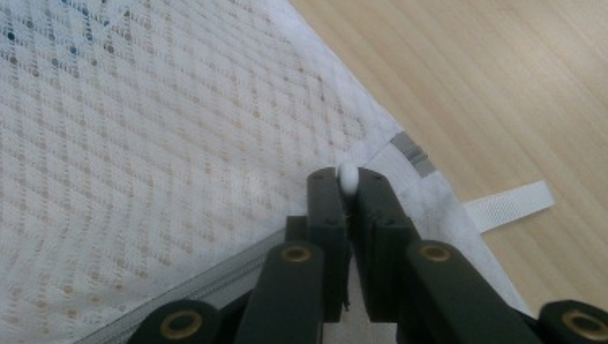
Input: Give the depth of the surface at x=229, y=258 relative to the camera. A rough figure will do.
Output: 11 centimetres
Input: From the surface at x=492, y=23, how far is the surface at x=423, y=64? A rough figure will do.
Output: 4 centimetres
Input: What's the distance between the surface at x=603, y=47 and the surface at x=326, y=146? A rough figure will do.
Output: 14 centimetres
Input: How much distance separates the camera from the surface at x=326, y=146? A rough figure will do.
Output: 14 centimetres
